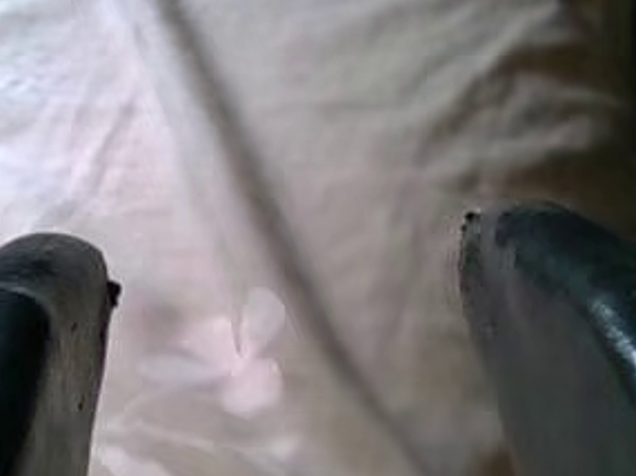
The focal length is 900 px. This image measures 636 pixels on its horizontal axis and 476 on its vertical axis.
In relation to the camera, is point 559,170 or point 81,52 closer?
point 559,170

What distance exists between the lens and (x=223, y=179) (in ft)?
0.92

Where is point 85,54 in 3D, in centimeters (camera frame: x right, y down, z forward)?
(-9.7, -7.5, 36.9)

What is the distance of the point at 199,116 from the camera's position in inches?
12.22

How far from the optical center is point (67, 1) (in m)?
0.41

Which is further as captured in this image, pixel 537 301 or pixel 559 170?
pixel 559 170

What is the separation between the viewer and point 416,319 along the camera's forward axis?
228 mm

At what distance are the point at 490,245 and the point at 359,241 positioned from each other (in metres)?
0.15

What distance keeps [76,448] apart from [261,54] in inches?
10.39

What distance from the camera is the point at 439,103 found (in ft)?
0.96

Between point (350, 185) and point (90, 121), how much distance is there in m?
0.11

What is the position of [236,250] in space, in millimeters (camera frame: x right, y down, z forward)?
(-24, 4, 255)

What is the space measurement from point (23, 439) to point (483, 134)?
0.775ft

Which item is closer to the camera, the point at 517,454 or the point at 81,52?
the point at 517,454

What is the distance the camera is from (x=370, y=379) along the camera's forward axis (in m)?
0.21

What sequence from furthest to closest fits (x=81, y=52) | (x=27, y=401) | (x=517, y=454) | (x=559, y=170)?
1. (x=81, y=52)
2. (x=559, y=170)
3. (x=517, y=454)
4. (x=27, y=401)

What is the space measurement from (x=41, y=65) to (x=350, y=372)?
0.23 m

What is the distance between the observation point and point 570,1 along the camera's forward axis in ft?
1.11

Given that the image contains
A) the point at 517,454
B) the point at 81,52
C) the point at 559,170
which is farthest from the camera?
the point at 81,52

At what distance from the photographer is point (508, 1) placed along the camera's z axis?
1.094ft

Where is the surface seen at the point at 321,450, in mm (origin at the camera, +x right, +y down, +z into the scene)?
(0, 48, 199)

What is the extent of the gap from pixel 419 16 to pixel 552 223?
259mm

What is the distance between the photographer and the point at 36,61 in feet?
1.23
